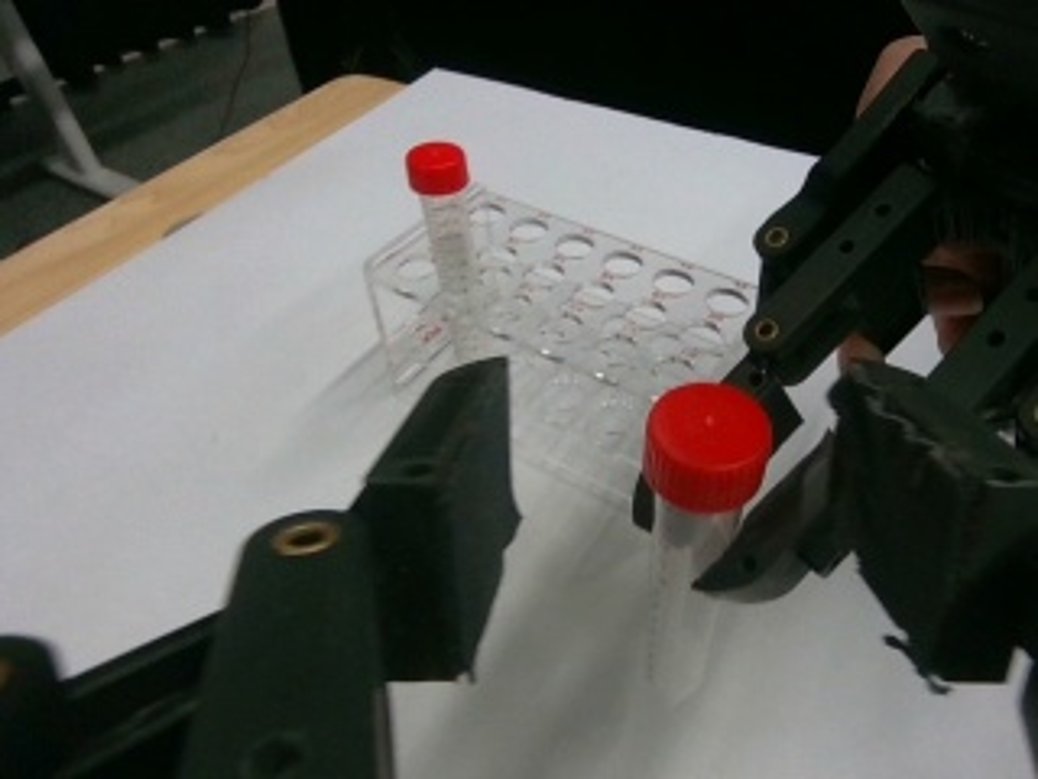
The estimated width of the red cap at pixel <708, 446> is 2.0 centimeters.
